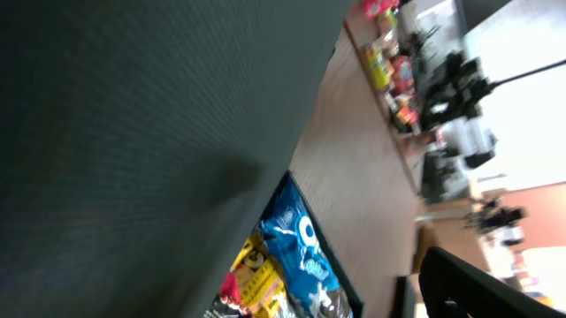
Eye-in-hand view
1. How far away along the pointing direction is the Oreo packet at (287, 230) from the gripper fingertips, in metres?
0.104m.
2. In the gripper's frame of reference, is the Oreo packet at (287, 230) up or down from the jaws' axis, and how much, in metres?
0.074m down.
